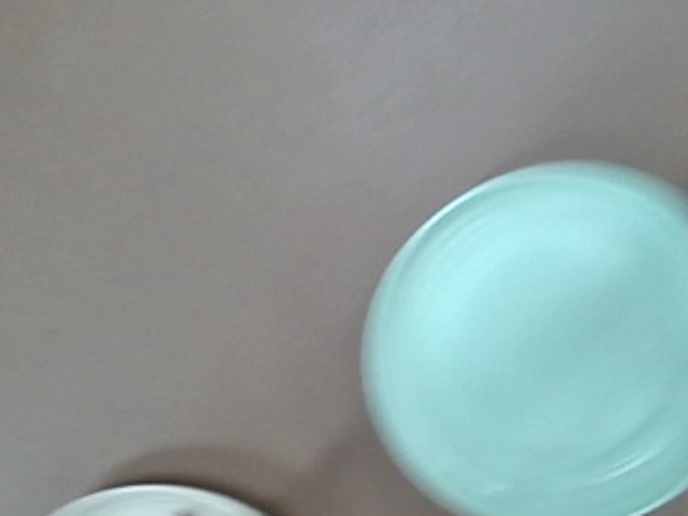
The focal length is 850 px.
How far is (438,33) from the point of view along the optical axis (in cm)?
43.5

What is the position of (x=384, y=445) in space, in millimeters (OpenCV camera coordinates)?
(23, 108, 480)

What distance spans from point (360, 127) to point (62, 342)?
214 millimetres

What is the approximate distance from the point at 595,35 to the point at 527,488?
245mm

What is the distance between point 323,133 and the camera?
456mm

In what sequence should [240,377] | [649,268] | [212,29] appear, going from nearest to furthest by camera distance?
[649,268]
[212,29]
[240,377]

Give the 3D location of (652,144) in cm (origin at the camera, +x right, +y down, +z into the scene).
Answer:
(15.8, -5.9, 42.4)

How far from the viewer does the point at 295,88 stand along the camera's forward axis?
0.45m

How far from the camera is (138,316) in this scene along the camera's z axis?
0.49m

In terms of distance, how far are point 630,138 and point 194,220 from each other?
0.24 meters

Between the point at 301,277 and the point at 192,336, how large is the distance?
73mm

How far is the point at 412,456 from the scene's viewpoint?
1.488ft

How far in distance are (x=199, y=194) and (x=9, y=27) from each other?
0.13 metres

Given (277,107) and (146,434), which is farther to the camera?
(146,434)

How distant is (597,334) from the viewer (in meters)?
0.44

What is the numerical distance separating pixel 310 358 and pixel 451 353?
0.08 m

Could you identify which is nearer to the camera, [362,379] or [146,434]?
[362,379]

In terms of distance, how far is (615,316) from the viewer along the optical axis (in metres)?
0.44

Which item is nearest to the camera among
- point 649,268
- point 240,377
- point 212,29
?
point 649,268

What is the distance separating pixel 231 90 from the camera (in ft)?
1.51

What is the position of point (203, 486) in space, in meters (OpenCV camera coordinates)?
(-0.083, 0.137, 0.506)

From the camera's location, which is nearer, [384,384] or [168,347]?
[384,384]

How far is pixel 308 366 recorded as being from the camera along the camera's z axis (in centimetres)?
48.0
